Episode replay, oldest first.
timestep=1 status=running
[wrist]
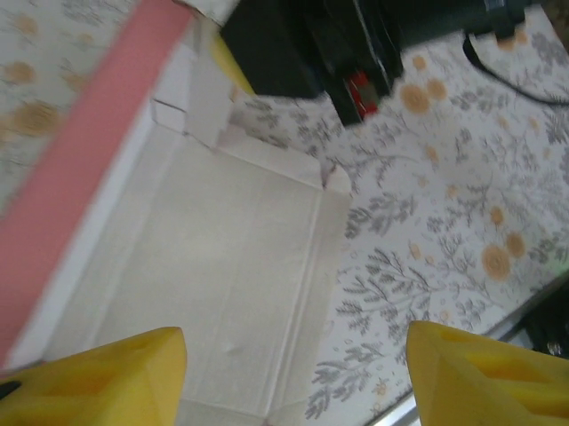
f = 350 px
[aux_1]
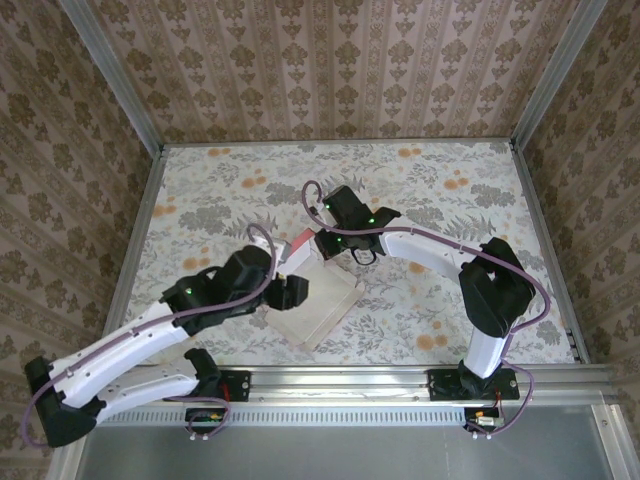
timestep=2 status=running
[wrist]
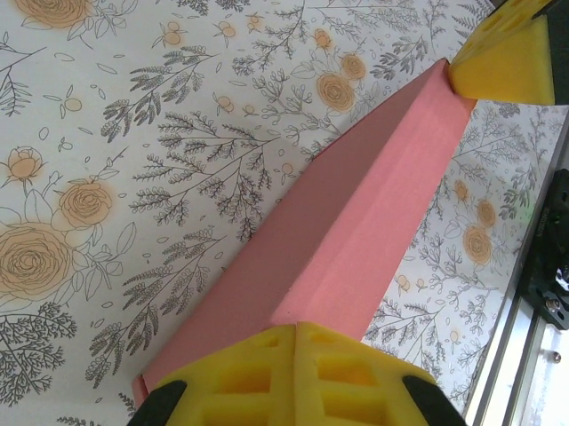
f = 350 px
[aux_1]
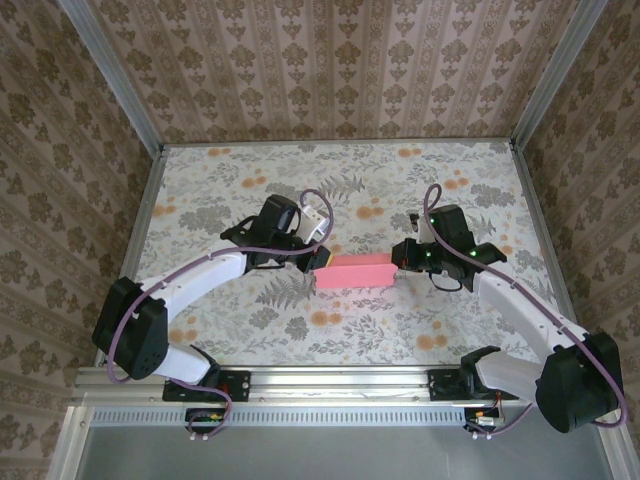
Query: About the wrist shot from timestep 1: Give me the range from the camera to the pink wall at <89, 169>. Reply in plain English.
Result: The depth is 12.9 cm.
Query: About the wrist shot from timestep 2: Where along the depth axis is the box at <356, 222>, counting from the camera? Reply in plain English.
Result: That's 12.1 cm.
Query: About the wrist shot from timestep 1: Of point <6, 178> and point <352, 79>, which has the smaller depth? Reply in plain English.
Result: Point <352, 79>, by the look of it.
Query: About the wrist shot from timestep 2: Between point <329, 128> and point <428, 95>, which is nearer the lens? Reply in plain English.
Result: Point <428, 95> is in front.
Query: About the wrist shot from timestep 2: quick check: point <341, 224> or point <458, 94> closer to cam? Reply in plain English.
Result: Point <341, 224> sits closer.
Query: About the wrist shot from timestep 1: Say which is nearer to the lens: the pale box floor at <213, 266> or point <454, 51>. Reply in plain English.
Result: Going with the pale box floor at <213, 266>.
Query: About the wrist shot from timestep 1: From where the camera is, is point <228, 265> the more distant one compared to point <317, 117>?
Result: No
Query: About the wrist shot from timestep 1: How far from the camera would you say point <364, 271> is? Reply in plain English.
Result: Depth: 31.6 cm.
